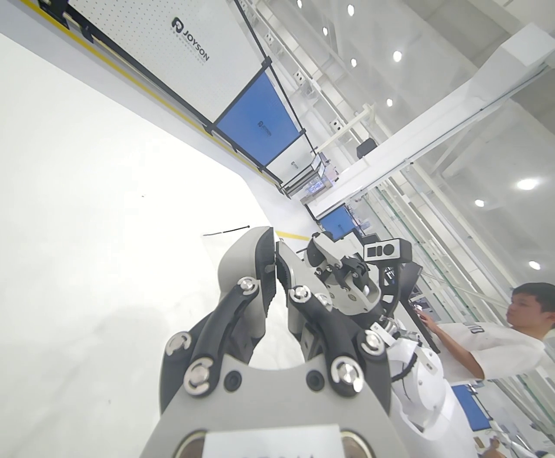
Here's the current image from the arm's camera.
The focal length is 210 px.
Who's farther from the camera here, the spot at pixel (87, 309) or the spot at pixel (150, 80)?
the spot at pixel (150, 80)

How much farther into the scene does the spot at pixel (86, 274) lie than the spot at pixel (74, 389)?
0.05m

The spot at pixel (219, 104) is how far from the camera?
2.05m

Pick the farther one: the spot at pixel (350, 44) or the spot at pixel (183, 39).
the spot at pixel (350, 44)

